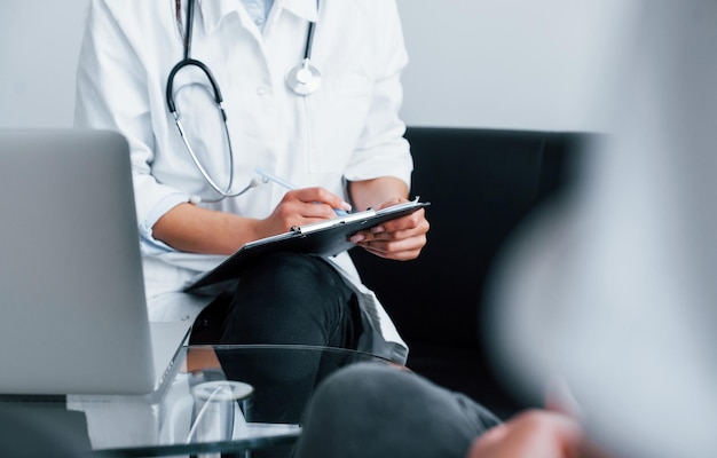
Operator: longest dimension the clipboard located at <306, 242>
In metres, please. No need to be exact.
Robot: 0.3
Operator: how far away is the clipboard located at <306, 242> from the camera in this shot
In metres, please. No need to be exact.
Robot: 1.5
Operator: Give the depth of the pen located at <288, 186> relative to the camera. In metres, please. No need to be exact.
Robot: 1.6
